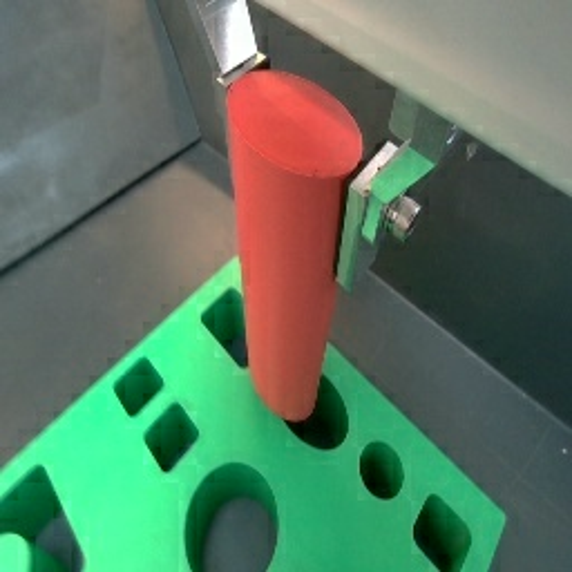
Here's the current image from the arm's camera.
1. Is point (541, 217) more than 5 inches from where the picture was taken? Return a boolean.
true
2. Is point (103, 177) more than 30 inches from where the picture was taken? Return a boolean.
false
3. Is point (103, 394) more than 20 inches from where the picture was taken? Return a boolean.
false
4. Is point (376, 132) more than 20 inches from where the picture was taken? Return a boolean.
false
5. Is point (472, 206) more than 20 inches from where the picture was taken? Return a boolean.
false
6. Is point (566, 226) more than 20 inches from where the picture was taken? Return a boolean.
false
